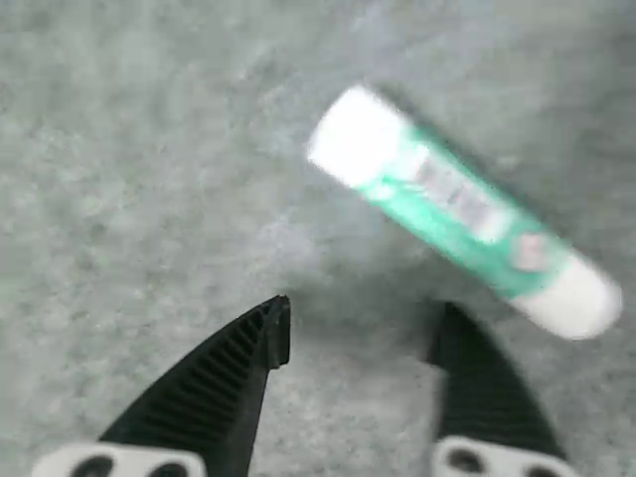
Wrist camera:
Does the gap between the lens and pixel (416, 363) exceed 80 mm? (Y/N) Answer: Y.
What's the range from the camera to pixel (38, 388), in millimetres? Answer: About 138 mm.
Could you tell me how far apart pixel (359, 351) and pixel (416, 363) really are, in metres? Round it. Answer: About 0.02 m.
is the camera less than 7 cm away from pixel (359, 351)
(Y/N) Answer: N.
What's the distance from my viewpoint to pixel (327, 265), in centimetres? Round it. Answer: About 13 cm.
